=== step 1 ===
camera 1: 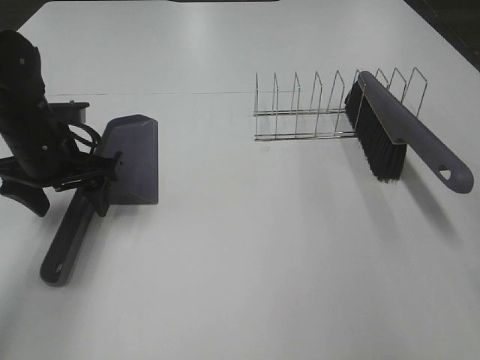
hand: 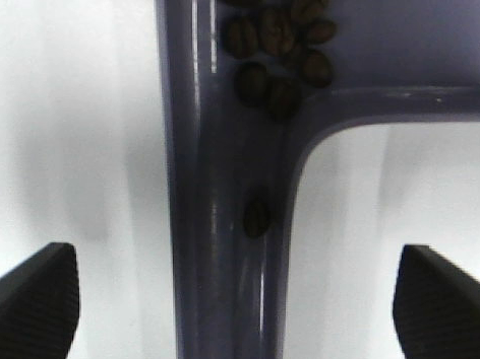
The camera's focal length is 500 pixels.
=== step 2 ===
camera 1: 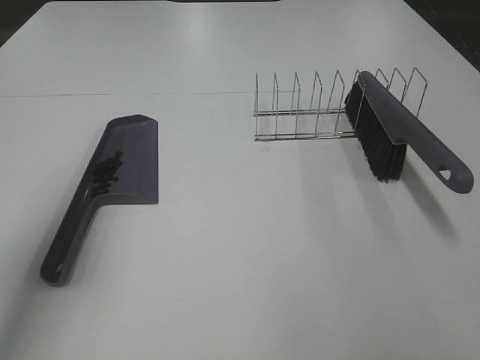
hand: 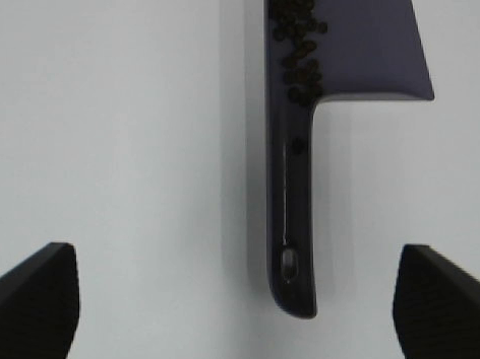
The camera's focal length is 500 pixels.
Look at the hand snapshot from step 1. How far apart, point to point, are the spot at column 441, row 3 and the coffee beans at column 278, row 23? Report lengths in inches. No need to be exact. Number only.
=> 2
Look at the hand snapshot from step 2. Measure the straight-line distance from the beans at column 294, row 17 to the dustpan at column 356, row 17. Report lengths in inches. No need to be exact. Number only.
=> 2
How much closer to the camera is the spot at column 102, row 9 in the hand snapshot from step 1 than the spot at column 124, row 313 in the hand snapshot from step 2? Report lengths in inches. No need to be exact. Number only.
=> 8
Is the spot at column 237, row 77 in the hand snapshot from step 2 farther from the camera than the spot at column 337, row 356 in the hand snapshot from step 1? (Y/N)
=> Y
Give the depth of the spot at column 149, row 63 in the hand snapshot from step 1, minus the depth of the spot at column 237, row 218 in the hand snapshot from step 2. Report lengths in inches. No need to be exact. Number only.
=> -8
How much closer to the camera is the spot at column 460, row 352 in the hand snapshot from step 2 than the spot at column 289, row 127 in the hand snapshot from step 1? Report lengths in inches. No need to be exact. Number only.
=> 3
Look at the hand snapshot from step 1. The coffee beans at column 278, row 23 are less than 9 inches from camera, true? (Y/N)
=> Y
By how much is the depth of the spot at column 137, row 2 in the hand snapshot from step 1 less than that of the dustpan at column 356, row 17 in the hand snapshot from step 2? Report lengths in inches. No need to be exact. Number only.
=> 9
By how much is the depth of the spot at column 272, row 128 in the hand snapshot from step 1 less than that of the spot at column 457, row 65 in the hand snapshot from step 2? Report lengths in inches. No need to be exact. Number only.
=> 8
